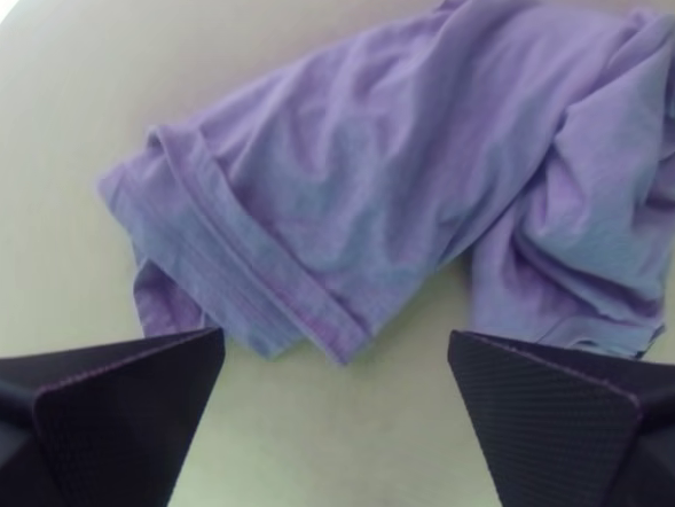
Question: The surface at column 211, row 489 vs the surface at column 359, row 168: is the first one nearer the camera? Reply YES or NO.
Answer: NO

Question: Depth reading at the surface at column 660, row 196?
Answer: 0.160 m

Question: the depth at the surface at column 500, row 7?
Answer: 0.178 m

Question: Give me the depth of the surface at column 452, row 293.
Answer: 0.218 m

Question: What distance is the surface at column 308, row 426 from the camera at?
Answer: 0.221 m

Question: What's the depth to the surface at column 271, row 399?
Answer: 0.222 m

